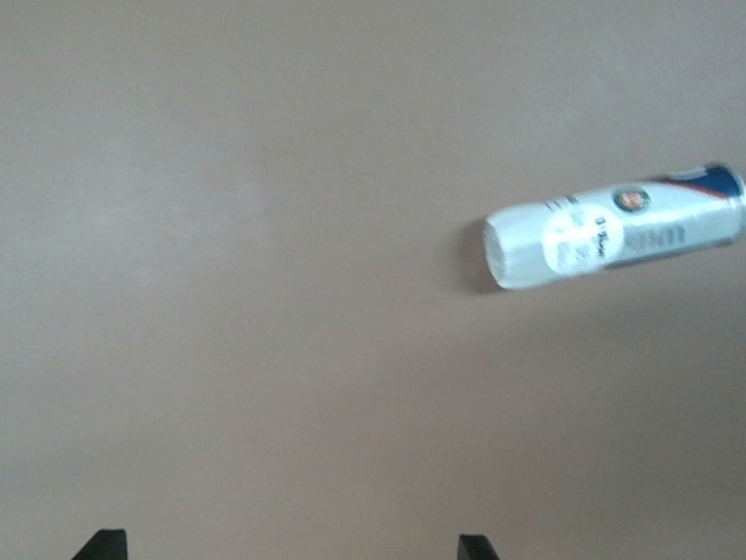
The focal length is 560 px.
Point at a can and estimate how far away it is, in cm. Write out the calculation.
Pixel: (552, 239)
Edges: (609, 189), (625, 264)
Apparent size = √((625 − 609)² + (264 − 189)²) = 77 px
Physical size ≈ 6.8 cm
Distance = focal length × physical size / apparent size = 560 × 6.8 / 77 = 49.5 cm
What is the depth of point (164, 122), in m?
0.540
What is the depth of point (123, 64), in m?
0.529
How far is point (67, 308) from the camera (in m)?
0.584
